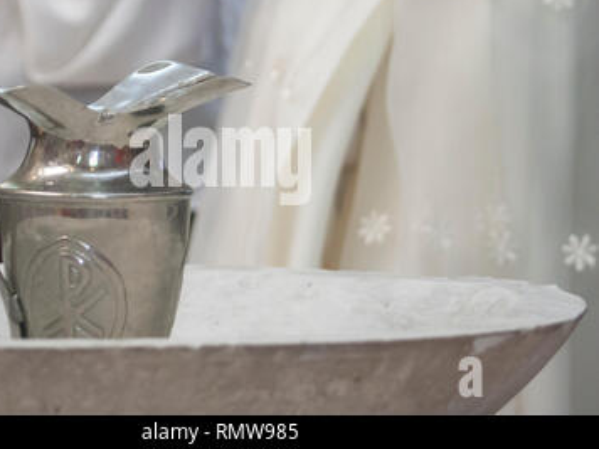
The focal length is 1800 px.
Guess how far the engraved monogram on pitcher at (x=74, y=293) is from the lens.
A) 0.609 m
B) 0.930 m
C) 2.173 m
D) 1.422 m
Answer: B)
In three-dimensional space, how far apart are the engraved monogram on pitcher at (x=74, y=293) and the silver pitcher at (x=78, y=204)?
A) 0.046 m
B) 0.021 m
Answer: A)
distance the spot at (x=387, y=308) and the spot at (x=579, y=34)
A) 0.253 m
B) 0.515 m
C) 0.125 m
Answer: B)
How far off is the spot at (x=423, y=286) from whoever took this picture?
A) 1.704 m
B) 0.978 m
Answer: B)
The spot at (x=579, y=34) and the spot at (x=185, y=306): which is further from the camera?
A) the spot at (x=185, y=306)
B) the spot at (x=579, y=34)
Answer: B)
the depth at the silver pitcher at (x=78, y=204)?
A) 1.603 m
B) 0.927 m
C) 2.773 m
D) 0.536 m
Answer: B)
Range to the spot at (x=387, y=308)?
A) 4.448 m
B) 9.524 m
C) 0.971 m
D) 2.078 m
Answer: C)
